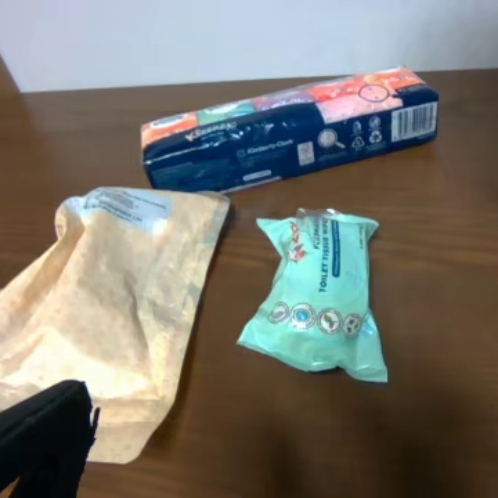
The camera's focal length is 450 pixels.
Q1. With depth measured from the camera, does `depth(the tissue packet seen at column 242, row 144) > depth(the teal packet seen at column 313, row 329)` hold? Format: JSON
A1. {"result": "yes"}

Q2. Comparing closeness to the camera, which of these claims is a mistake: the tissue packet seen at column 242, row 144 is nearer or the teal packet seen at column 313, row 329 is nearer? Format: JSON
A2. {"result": "the tissue packet is nearer"}

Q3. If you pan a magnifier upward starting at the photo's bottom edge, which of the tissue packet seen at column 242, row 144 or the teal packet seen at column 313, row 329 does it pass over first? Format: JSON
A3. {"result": "the teal packet"}

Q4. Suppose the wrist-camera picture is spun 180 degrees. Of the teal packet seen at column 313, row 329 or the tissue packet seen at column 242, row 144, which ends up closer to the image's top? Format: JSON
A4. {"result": "the teal packet"}

